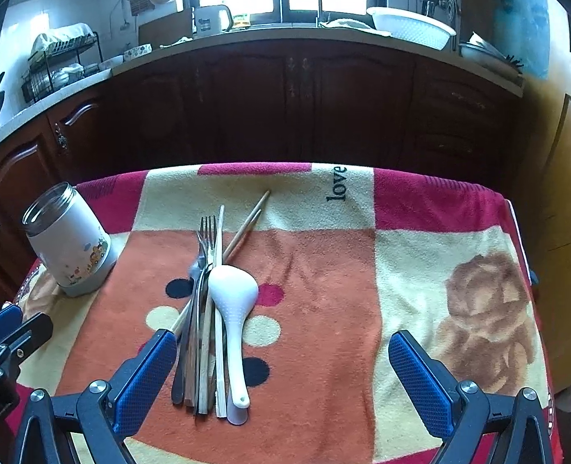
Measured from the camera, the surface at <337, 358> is 20.1 centimetres away.
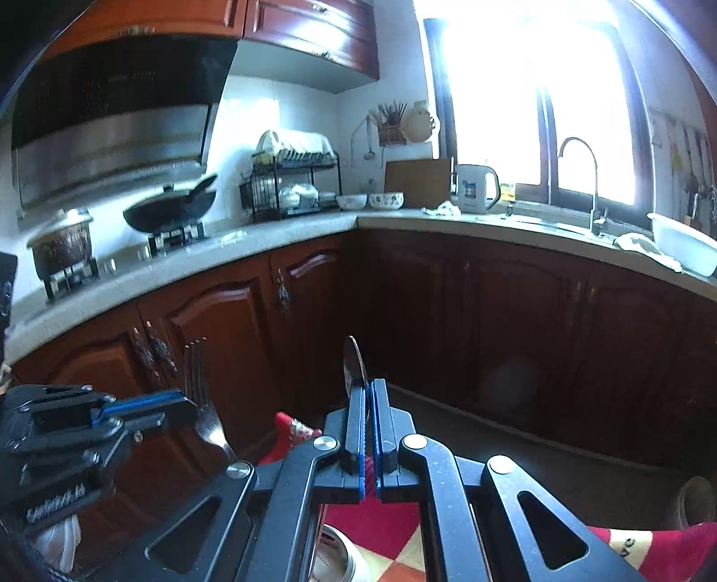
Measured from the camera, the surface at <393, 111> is 118.8 centimetres away.
